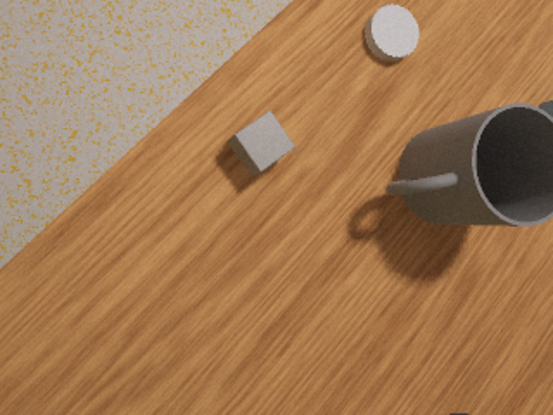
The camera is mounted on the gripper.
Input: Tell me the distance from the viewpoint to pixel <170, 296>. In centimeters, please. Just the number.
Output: 38.1
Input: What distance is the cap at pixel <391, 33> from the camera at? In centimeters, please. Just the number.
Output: 42.0
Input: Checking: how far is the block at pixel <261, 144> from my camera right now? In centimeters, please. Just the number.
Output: 36.6
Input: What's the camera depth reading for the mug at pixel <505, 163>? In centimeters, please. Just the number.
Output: 42.0
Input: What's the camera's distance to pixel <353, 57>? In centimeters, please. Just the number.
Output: 42.4
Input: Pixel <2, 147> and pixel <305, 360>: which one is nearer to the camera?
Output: pixel <305, 360>
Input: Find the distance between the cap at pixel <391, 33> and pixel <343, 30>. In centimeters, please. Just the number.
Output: 4.2
